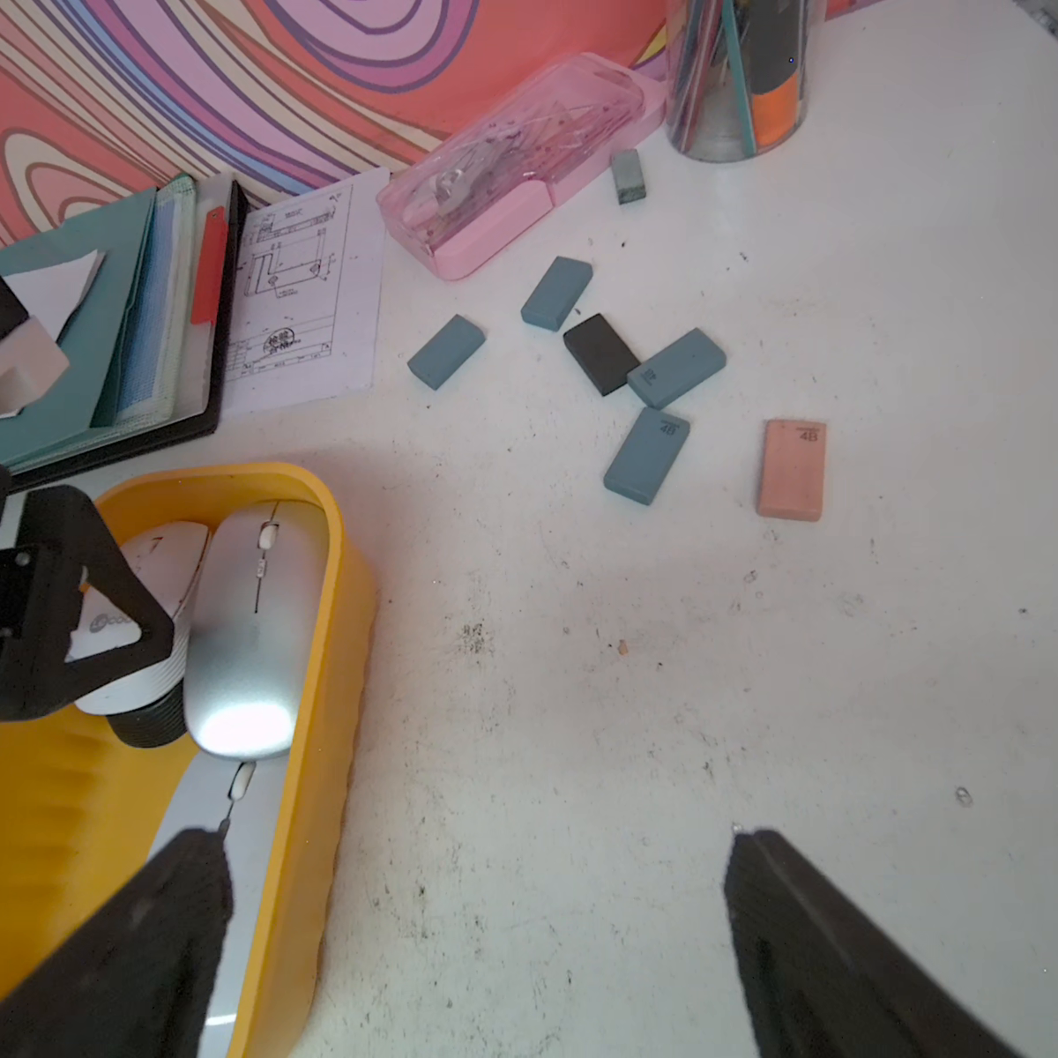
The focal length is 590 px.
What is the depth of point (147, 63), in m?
0.427
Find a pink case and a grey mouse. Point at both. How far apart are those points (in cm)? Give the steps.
Pink case: at (490, 182), depth ≈ 41.7 cm
Grey mouse: at (266, 553), depth ≈ 26.9 cm
Difference in the image plane ≈ 25.9 cm
Depth difference = 41.7 − 26.9 = 14.8 cm
Distance = √(difference in the image plane² + depth difference²) = √(25.9² + 14.8²) = 29.8 cm
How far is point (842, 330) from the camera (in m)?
0.316
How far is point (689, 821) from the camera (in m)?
0.237
